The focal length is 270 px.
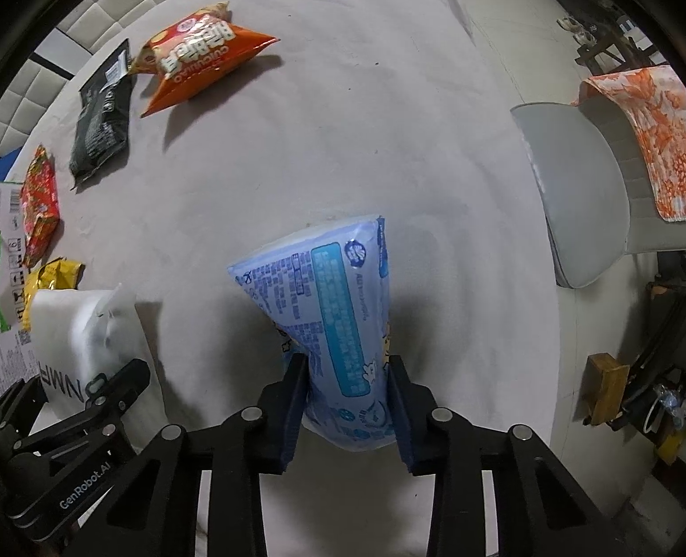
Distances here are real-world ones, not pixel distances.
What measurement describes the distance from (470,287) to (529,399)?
0.090 metres

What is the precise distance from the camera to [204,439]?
6.2cm

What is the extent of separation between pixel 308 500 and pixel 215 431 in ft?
0.467

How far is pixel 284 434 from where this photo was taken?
0.068m

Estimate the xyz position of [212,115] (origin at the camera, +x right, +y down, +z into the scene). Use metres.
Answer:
(-0.076, -0.097, 0.127)

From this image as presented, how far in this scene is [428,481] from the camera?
14.0cm

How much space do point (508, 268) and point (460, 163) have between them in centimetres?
6.0

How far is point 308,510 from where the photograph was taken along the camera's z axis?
14.9 centimetres

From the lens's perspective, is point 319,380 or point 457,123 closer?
point 319,380

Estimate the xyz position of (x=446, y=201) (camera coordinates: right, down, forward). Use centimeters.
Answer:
(5.1, -3.8, 12.4)

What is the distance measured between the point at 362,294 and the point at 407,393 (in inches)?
1.45

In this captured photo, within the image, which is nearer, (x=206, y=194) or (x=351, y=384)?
(x=351, y=384)

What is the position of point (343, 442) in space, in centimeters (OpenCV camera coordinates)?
(0.0, 6.8, 9.9)

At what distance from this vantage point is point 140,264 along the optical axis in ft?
0.456

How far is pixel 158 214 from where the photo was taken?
13.5cm

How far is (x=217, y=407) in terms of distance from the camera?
143 mm

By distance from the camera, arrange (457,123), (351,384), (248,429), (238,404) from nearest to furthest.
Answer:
(248,429)
(351,384)
(457,123)
(238,404)

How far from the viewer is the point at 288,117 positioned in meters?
0.125

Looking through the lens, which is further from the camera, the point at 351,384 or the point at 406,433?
the point at 351,384

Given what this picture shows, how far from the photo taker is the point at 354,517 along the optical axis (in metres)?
0.148

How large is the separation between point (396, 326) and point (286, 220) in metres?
0.075

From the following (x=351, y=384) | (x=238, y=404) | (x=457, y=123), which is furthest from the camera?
(x=238, y=404)

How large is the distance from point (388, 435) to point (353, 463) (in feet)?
0.226
